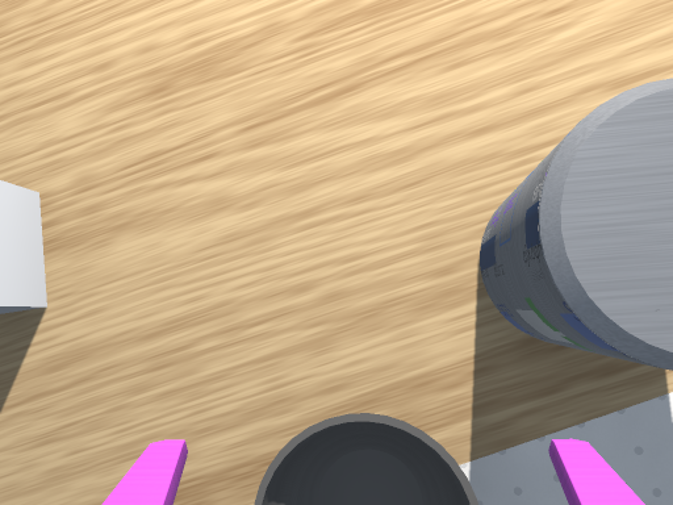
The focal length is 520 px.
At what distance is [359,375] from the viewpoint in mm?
237

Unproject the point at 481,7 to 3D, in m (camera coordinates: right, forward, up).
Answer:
(0.070, 0.248, 0.118)

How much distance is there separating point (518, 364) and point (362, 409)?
7.3cm

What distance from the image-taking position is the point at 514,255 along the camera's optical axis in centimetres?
16.2

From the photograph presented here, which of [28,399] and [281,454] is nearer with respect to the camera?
[281,454]

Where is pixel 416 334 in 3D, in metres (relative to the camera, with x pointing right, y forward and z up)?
(0.036, 0.236, -0.038)

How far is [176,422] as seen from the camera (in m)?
0.245

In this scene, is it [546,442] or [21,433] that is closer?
[546,442]

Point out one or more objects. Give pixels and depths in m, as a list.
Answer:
- can [594, 236]: 0.125 m

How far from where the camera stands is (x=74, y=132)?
0.881 ft

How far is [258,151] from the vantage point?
255 millimetres

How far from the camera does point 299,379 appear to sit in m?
0.240

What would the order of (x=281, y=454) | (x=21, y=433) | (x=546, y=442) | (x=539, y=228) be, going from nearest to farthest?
1. (x=539, y=228)
2. (x=281, y=454)
3. (x=546, y=442)
4. (x=21, y=433)

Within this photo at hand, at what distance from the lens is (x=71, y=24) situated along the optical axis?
0.904 feet

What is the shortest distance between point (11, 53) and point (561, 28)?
28.4 centimetres

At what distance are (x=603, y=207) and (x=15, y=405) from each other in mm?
274

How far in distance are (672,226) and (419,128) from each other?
140 mm

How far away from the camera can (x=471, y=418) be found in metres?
0.229
